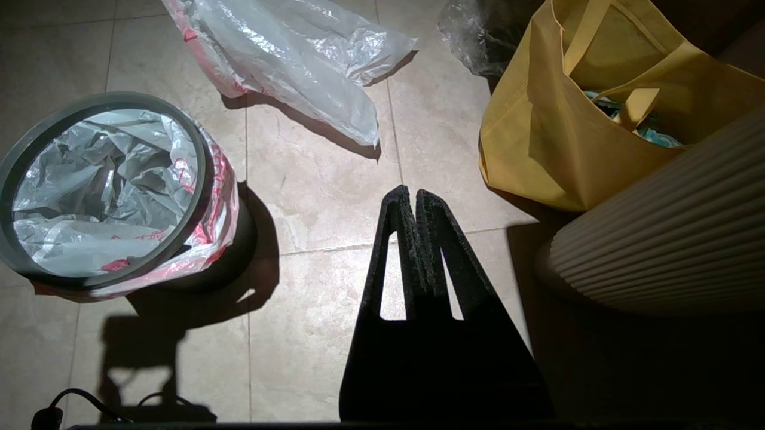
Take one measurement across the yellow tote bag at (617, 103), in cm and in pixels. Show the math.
Real span ≈ 28.9 cm
Edge pixels: (547, 204), (671, 26)
Apparent span = √((671 − 547)² + (204 − 26)²) = 217 px
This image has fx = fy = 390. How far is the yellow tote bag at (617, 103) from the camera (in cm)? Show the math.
Depth = focal length × real span / apparent span = 390 × 28.9 / 217 = 51.9 cm
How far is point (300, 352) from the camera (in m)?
0.658
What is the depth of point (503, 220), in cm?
72.8
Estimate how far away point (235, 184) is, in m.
0.510
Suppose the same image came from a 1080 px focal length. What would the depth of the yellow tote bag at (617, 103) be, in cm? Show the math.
Depth = focal length × real span / apparent span = 1080 × 28.9 / 217 = 143.8 cm
